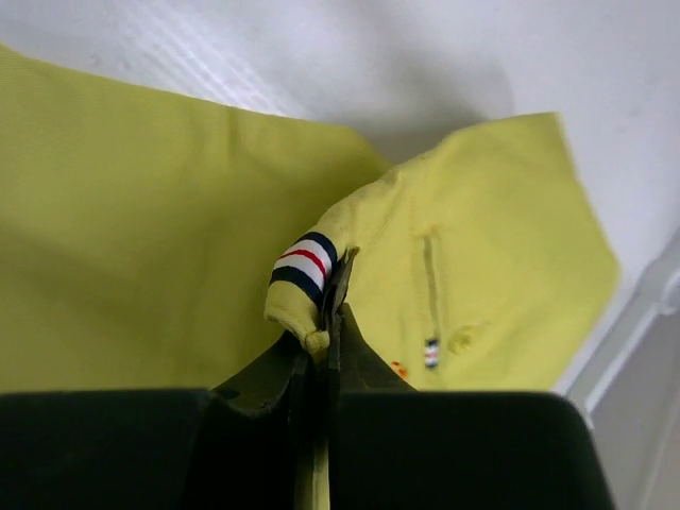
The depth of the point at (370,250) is 7.0 in.
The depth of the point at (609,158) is 13.8 in.
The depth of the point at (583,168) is 13.1 in.
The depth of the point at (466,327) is 9.3 in.
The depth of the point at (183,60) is 6.1 in.
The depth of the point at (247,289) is 7.3 in.
